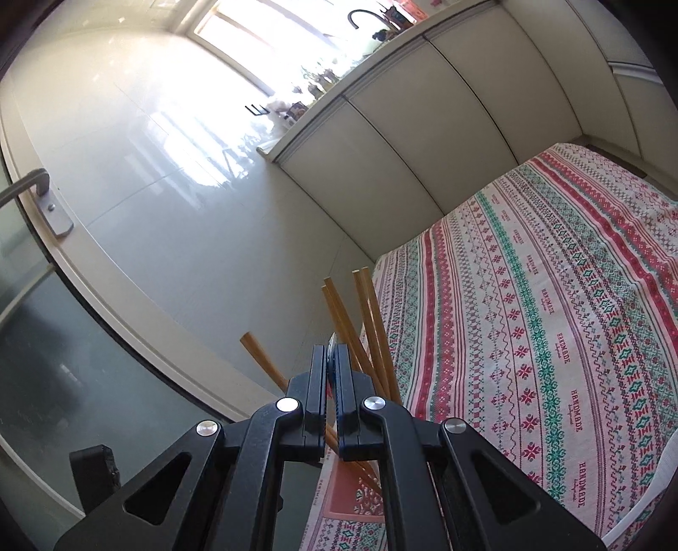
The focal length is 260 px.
In the comparison between point x=161, y=253 and point x=404, y=196, the closer to the camera is point x=161, y=253.
Seen from the camera, point x=278, y=128 lies at a depth of 120.4 cm.
Measured in 3D, the distance from point x=278, y=128 to point x=161, y=253 is 105.6 cm.
Going straight from point x=466, y=195 to point x=404, y=196 covers 26.4 cm.
The estimated depth of point x=429, y=185 from the camera is 92.8 cm.
Comparing point x=340, y=192 and point x=246, y=251, the smaller distance from the camera belongs to point x=246, y=251.
Point x=466, y=195 has a depth from the camera of 91.0 cm.
